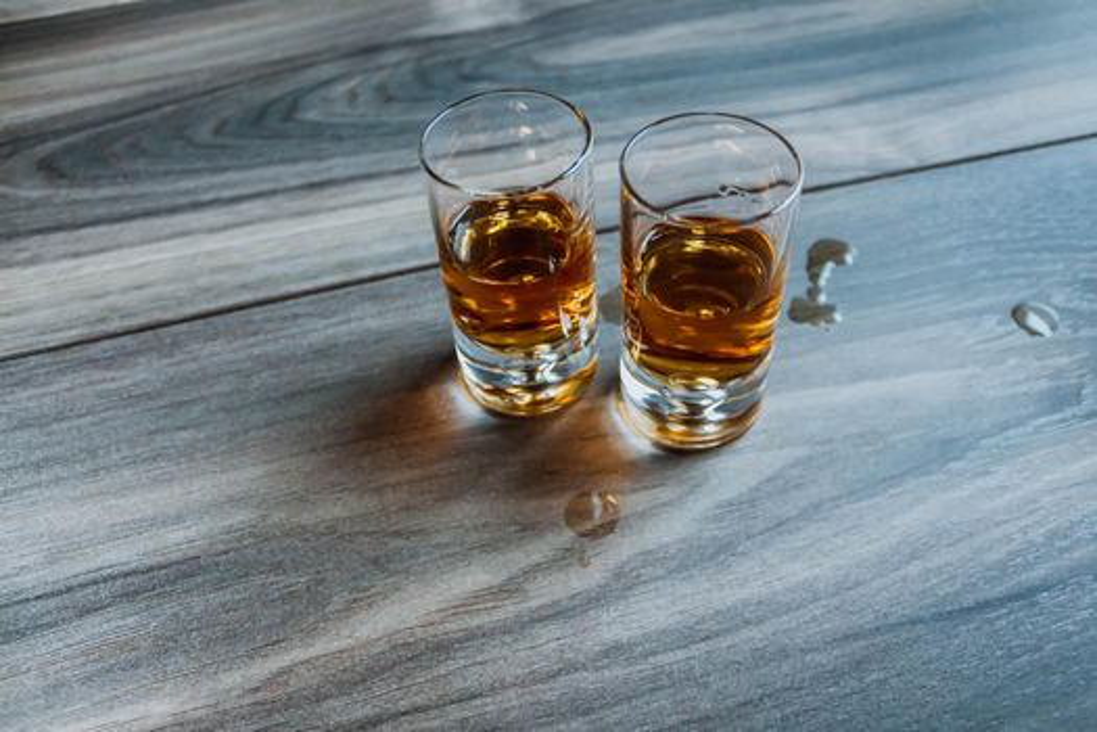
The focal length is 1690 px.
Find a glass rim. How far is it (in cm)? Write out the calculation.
Pixel: (713, 116)
Endpoints: (619, 159), (803, 172)
Size in pixels = √((803 - 619)² + (172 - 159)²) = 184 px
Real size ≈ 4.8 cm
Depth = focal length × real size / size in pixels = 1690 × 4.8 / 184 = 44.1 cm
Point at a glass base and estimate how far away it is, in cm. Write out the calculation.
Pixel: (690, 408)
Endpoints: (621, 404), (757, 413)
Size in pixels = √((757 - 621)² + (413 - 404)²) = 136 px
Real size ≈ 3.9 cm
Depth = focal length × real size / size in pixels = 1690 × 3.9 / 136 = 48.5 cm
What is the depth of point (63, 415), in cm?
50.6
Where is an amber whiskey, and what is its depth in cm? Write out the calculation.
Pixel: (701, 302)
Endpoints: (671, 385), (730, 224)
Size in pixels = √((730 - 671)² + (385 - 224)²) = 171 px
Real size ≈ 4.7 cm
Depth = focal length × real size / size in pixels = 1690 × 4.7 / 171 = 46.5 cm
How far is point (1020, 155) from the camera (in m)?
0.560
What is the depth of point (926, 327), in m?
0.513
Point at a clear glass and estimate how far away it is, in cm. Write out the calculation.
Pixel: (701, 272)
Endpoints: (684, 448), (717, 113)
Size in pixels = √((717 - 684)² + (448 - 113)²) = 337 px
Real size ≈ 9.3 cm
Depth = focal length × real size / size in pixels = 1690 × 9.3 / 337 = 46.6 cm
